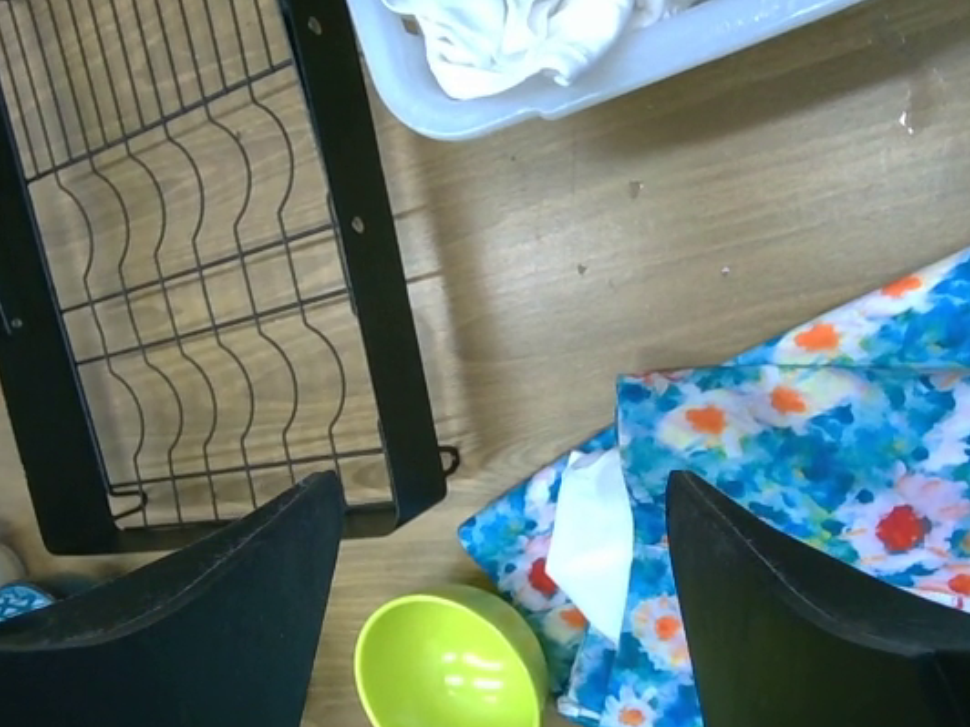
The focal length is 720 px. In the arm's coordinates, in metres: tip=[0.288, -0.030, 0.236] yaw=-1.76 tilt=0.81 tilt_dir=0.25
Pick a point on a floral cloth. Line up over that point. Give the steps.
Floral cloth: at (919, 434)
Where the gripper would land: (696, 369)
Gap right in the picture ≈ 0.095 m
Gap up in the picture ≈ -0.025 m
Picture right, in the arm's axes = (cos(yaw), sin(yaw)) = (cos(-1.76), sin(-1.76)) = (-0.188, -0.982)
Picture up, in the arm's axes = (-sin(yaw), cos(yaw)) = (0.982, -0.188)
Move = gap right × picture right + gap up × picture up = 0.095 × (-0.188, -0.982) + (-0.025) × (0.982, -0.188) = (-0.042, -0.089) m
Goal = tip + move = (0.288, -0.030) + (-0.042, -0.089) = (0.246, -0.119) m
Length of the move = √((-0.042)² + (-0.089)²) = 0.098 m
Already lined up (within 0.02 m)? 0.098 ≥ 0.02, so no
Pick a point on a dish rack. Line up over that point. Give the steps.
Dish rack: at (163, 153)
Where the gripper would land: (696, 369)
Gap right in the picture ≈ -0.348 m
Gap up in the picture ≈ 0.128 m
Picture right, in the arm's axes = (cos(yaw), sin(yaw)) = (cos(-1.76), sin(-1.76)) = (-0.188, -0.982)
Picture up, in the arm's axes = (-sin(yaw), cos(yaw)) = (0.982, -0.188)
Move = gap right × picture right + gap up × picture up = -0.348 × (-0.188, -0.982) + 0.128 × (0.982, -0.188) = (0.191, 0.318) m
Goal = tip + move = (0.288, -0.030) + (0.191, 0.318) = (0.479, 0.288) m
Length of the move = √(0.191² + 0.318²) = 0.371 m
Already lined up (within 0.02 m)? 0.371 ≥ 0.02, so no
